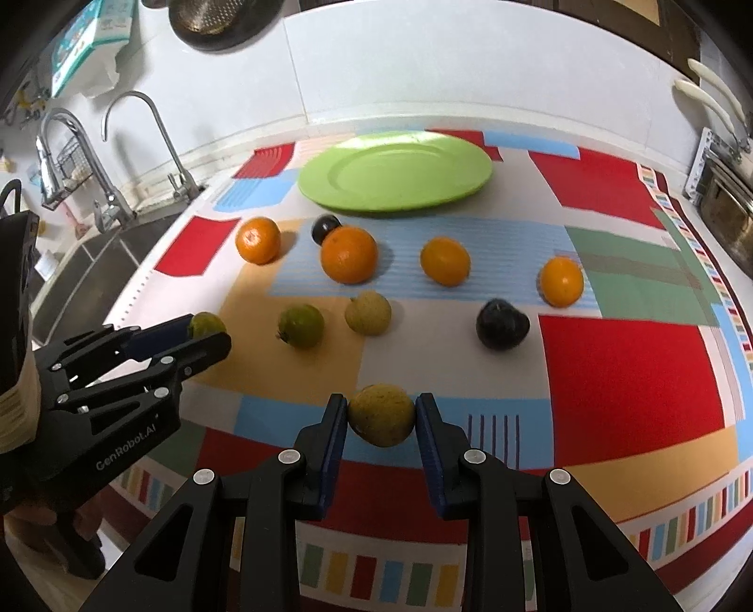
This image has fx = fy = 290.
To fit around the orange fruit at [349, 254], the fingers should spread 39 millimeters.
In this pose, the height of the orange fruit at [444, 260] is 26 millimeters.
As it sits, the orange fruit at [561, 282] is 27 millimeters tall.
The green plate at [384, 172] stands 17 millimeters high.
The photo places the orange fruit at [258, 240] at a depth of 210 millimeters.
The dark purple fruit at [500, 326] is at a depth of 146 millimeters.
